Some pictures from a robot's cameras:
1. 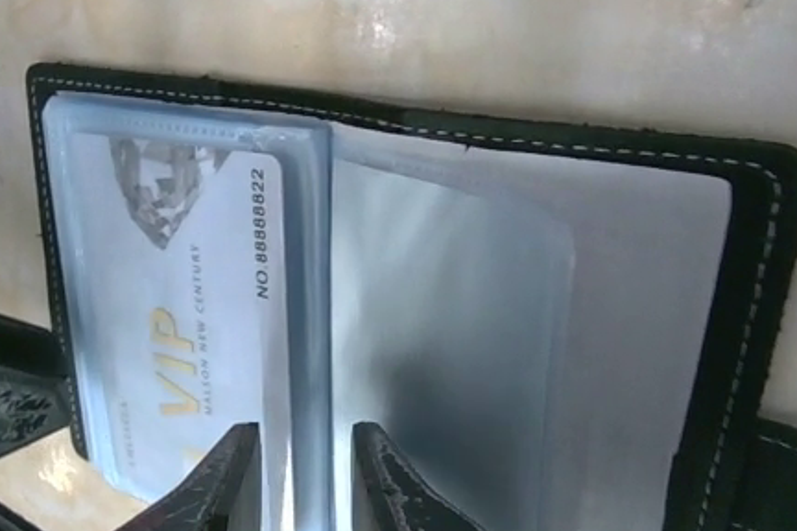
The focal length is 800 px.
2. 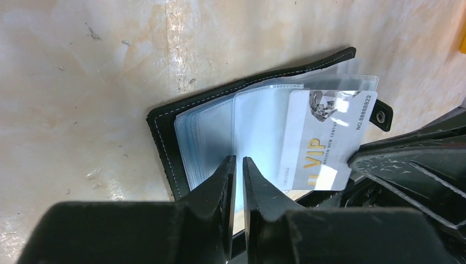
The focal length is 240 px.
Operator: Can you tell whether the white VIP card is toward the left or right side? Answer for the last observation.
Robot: right
